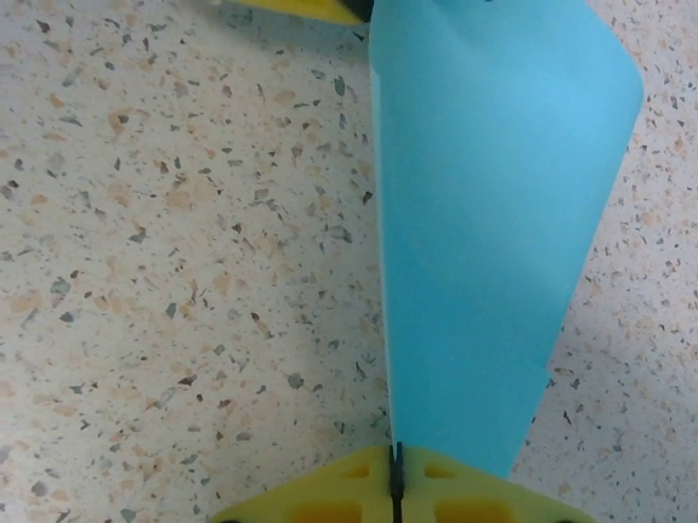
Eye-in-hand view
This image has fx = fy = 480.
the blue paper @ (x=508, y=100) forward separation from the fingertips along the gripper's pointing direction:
81 mm.
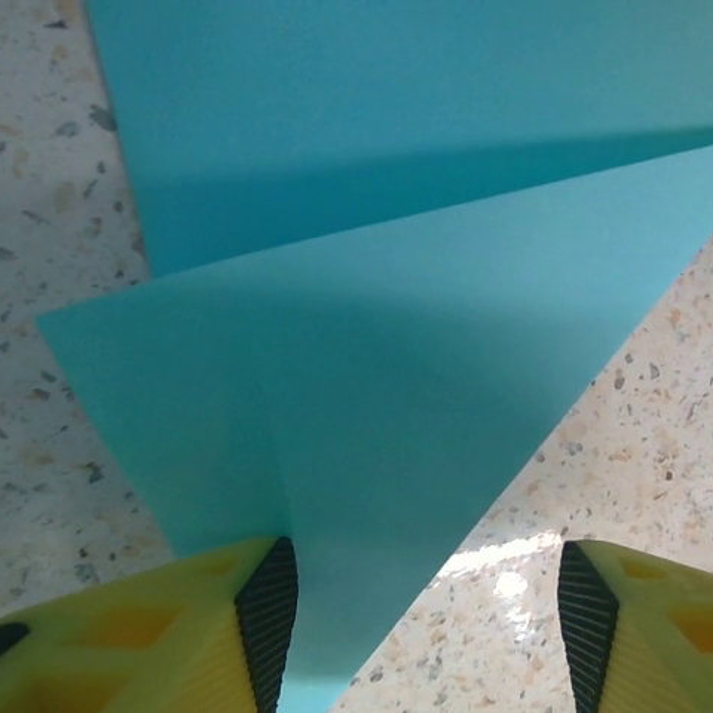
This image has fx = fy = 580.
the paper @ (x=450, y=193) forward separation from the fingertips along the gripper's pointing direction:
37 mm.
